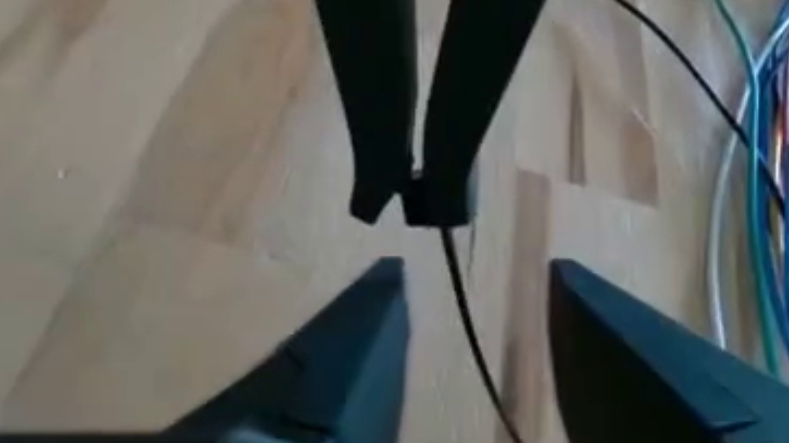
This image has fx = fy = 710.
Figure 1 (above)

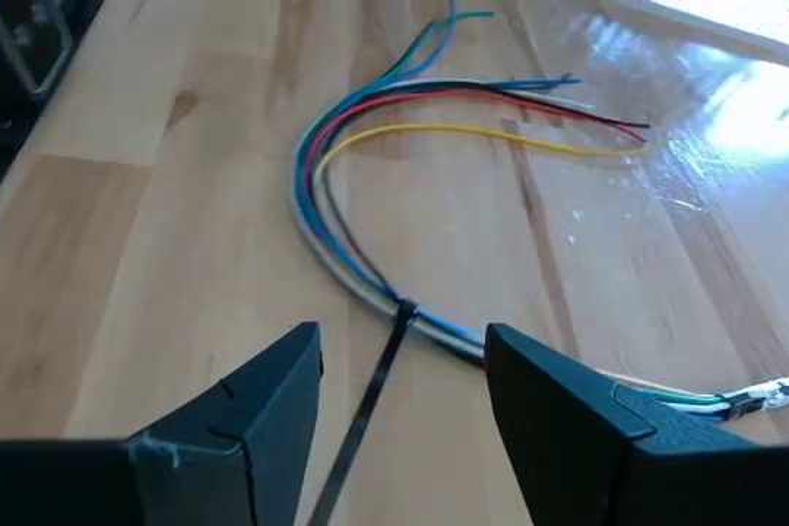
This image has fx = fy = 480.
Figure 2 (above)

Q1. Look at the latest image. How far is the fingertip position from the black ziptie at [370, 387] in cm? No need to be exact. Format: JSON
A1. {"result_cm": 6}

